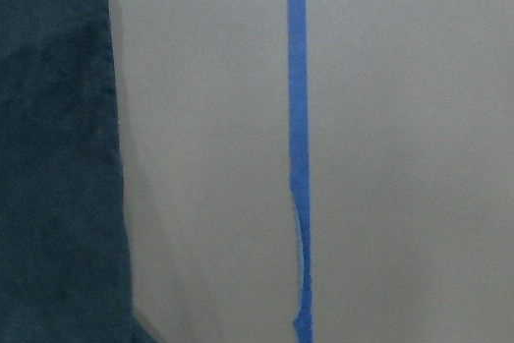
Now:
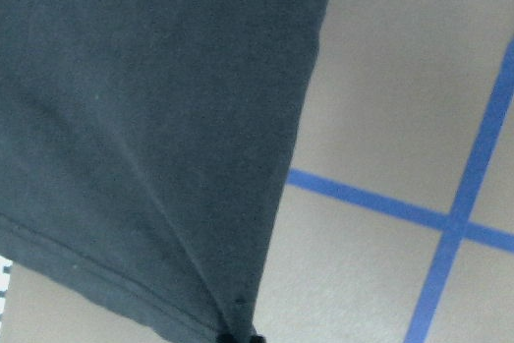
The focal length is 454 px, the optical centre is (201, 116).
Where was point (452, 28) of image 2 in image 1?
out of view
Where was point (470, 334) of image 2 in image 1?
out of view
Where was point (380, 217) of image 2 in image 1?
out of view
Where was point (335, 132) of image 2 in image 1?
out of view
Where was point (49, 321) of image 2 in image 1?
out of view
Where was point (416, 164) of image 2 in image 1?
out of view
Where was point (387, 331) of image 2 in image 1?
out of view
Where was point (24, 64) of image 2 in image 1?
out of view
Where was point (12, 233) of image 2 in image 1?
out of view
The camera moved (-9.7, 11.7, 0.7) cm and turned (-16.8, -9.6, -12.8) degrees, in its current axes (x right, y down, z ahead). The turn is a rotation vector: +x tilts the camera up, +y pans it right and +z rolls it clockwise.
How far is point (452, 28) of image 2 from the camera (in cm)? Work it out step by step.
Match in image 1: out of view, so can't triangulate
Estimated depth ≈ 23.4 cm
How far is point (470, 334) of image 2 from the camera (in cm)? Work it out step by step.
Match in image 1: out of view, so can't triangulate
Estimated depth ≈ 24.2 cm
